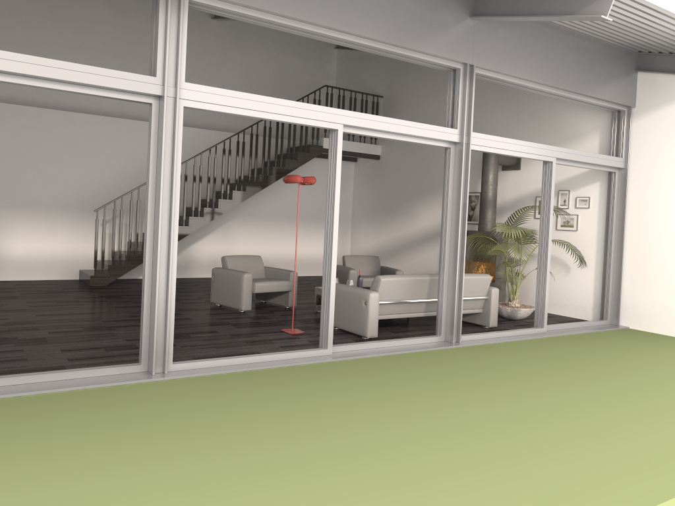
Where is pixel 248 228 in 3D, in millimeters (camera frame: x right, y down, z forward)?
(-1880, -45, 12389)

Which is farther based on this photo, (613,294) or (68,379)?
(613,294)

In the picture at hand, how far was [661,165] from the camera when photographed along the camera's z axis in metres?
7.81

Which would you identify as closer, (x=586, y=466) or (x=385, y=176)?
(x=586, y=466)

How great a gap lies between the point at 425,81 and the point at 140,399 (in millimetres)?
9346

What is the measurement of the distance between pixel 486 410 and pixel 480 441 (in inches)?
25.5

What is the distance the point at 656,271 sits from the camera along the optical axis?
7824mm

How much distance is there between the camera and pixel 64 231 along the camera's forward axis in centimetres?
1042

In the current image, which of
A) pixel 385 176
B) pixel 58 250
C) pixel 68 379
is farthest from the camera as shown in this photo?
pixel 385 176

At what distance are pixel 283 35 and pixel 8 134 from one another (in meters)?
6.49

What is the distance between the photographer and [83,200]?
34.7 feet

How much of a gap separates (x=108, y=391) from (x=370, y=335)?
299cm

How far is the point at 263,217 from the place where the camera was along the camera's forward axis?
41.2 ft

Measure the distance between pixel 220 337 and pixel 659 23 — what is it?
5620mm

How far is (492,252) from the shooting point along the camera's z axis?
27.1 ft

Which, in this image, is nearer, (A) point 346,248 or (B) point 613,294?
(B) point 613,294

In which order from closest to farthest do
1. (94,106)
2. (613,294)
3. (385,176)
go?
1. (613,294)
2. (94,106)
3. (385,176)

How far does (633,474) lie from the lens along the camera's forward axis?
10.5 ft

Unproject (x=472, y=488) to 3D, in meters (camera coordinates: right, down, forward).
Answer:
(0.68, 1.30, 2.93)

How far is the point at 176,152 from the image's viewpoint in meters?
4.62

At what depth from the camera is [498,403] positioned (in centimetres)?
436

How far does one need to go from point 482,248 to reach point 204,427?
6.34 m

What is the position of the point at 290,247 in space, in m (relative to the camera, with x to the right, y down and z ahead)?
(-1.05, 0.38, 12.96)
